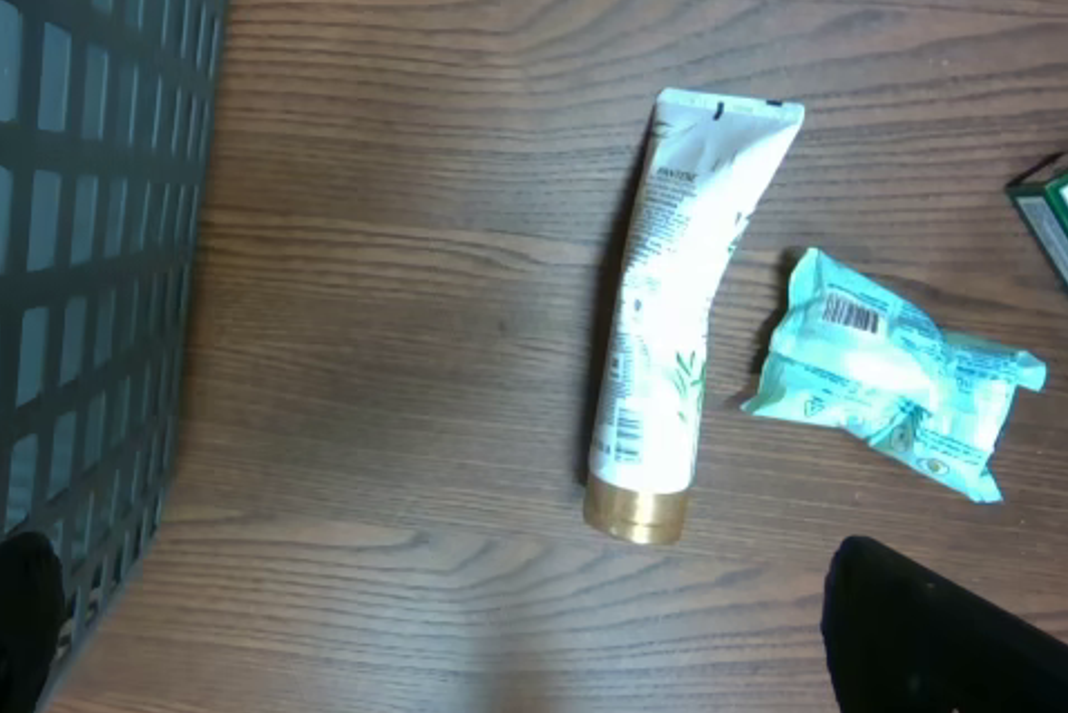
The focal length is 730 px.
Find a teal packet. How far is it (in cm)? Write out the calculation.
Position in the image: (892, 381)
Opposite edges: (874, 447), (924, 315)
Span in pixels = √((924 - 874)² + (447 - 315)²) = 141 px
Actual span ≈ 6.5 cm
Distance from the camera = focal length · actual span / span in pixels = 730 · 6.5 / 141 = 33.7 cm
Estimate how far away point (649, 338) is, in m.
0.324
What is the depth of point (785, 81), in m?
0.348
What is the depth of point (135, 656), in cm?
41.2
